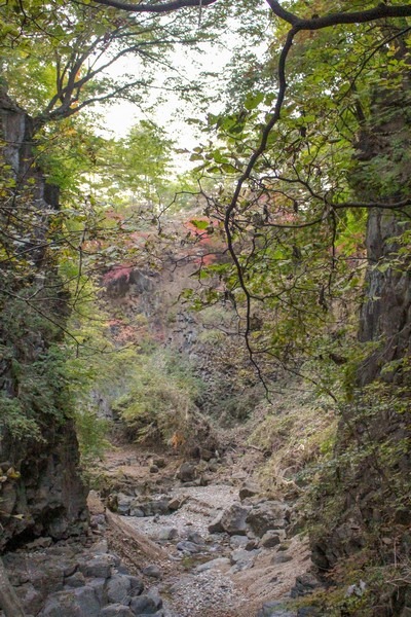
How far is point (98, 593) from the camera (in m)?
6.93
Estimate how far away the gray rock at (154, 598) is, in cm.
737.1
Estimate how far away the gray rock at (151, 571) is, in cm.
863.3
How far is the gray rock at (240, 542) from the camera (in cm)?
1047.7
